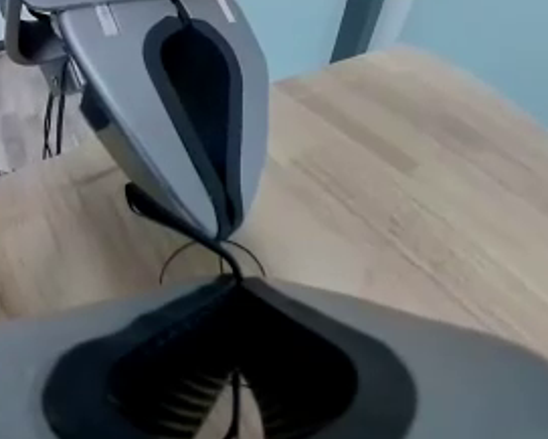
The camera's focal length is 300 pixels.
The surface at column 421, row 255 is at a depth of 20.4 centimetres.
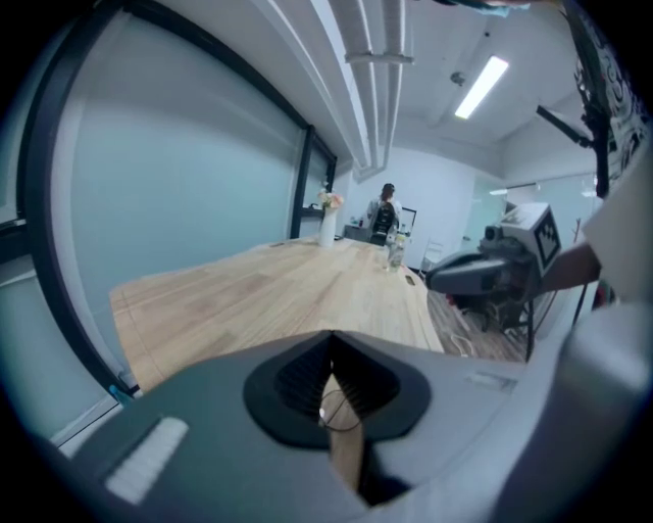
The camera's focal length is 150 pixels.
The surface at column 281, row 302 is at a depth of 35.0 centimetres.
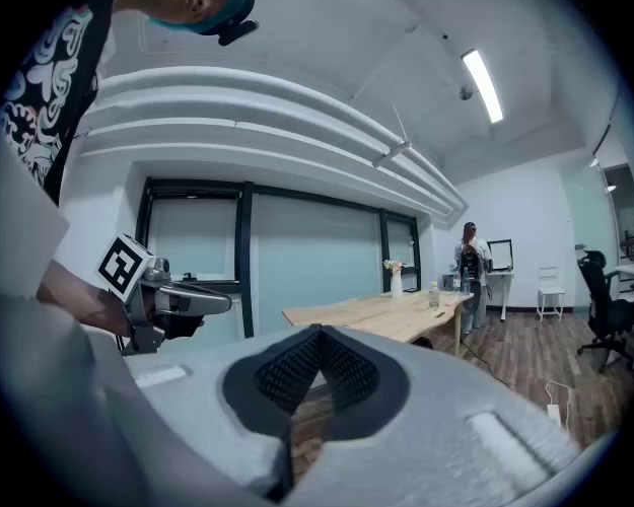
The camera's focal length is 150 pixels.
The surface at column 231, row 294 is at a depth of 118.6 centimetres.
